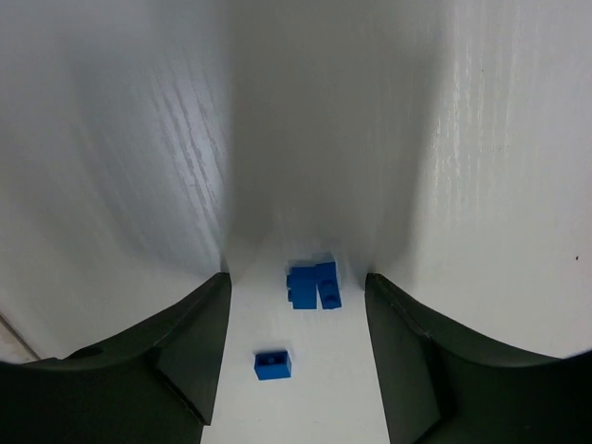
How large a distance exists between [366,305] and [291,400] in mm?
87

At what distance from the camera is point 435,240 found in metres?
0.137

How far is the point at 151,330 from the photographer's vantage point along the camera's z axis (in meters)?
0.088

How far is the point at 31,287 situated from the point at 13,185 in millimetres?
50

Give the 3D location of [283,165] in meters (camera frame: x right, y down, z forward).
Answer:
(-0.004, -0.018, 0.123)

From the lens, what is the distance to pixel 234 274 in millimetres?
149

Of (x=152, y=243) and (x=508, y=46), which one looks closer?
(x=508, y=46)

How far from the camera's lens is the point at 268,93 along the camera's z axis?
11.0 cm

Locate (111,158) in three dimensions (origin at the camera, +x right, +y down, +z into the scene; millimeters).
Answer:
(-60, -21, 123)

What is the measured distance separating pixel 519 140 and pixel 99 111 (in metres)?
0.131

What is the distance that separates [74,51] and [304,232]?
89 mm

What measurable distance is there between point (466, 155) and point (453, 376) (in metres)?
0.079

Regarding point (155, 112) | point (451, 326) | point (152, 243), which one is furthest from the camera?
point (152, 243)

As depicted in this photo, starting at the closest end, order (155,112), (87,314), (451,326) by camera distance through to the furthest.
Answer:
(451,326)
(155,112)
(87,314)

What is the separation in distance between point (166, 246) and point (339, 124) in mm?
78

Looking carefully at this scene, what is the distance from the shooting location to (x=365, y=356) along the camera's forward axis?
0.572 ft

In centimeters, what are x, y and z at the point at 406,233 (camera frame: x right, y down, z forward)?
(4.0, 0.4, 13.6)

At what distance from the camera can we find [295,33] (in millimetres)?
101

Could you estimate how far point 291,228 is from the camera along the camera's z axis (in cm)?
13.6

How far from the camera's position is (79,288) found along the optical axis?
0.510 feet

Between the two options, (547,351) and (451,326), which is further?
(547,351)

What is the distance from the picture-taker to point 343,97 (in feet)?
0.361

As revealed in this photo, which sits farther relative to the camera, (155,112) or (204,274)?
(204,274)
